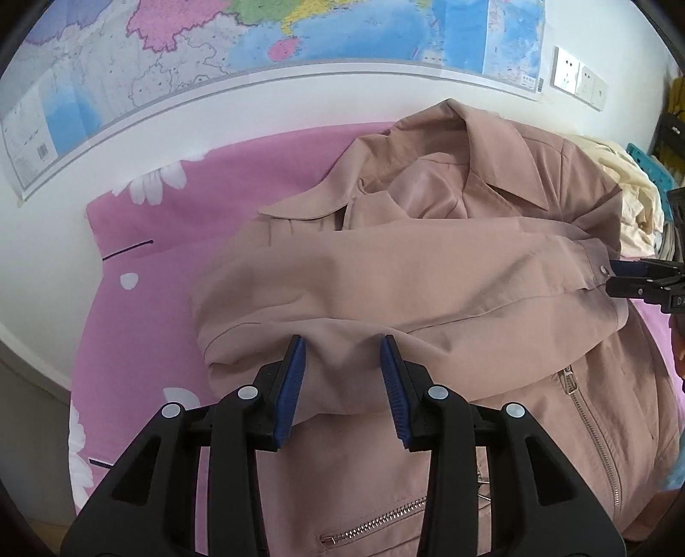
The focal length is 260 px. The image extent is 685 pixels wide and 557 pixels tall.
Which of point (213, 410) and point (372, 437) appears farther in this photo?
point (372, 437)

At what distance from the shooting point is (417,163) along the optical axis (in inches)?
9.69

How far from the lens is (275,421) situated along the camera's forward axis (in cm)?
6.7

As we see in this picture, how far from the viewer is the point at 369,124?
0.31 meters

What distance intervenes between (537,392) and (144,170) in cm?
52.5

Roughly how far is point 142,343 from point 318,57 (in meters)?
0.38

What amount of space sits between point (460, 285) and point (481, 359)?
47 millimetres

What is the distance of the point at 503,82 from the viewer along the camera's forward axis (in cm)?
29.1

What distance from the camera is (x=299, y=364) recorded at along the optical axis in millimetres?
105

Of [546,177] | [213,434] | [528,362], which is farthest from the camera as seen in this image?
[546,177]

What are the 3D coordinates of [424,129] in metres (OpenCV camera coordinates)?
(0.096, -0.181, 0.273)

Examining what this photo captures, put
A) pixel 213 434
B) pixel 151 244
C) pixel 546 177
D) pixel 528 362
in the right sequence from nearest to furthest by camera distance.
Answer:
pixel 213 434 < pixel 528 362 < pixel 546 177 < pixel 151 244

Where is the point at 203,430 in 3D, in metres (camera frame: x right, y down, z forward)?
(-0.044, 0.047, 0.062)

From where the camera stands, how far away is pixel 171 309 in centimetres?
21.4

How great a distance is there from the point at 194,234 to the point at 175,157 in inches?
4.76

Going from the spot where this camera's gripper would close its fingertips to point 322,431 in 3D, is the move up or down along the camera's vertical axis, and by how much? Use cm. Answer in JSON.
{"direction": "down", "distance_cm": 6.3}

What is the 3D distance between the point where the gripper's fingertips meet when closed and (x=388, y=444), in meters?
0.08

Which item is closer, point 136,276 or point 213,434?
point 213,434

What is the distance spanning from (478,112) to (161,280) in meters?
0.40

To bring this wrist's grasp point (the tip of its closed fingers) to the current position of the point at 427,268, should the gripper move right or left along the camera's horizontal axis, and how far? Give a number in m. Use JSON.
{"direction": "right", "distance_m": 0.048}

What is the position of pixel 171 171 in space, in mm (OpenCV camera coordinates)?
(-246, -150, 288)

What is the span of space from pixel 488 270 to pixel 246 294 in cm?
15.1

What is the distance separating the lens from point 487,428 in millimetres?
62

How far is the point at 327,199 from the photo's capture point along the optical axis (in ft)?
0.81

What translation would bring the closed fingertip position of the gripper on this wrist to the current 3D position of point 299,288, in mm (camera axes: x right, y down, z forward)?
(-26, -29, 18)

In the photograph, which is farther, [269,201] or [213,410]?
[269,201]

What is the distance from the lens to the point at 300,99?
286 mm
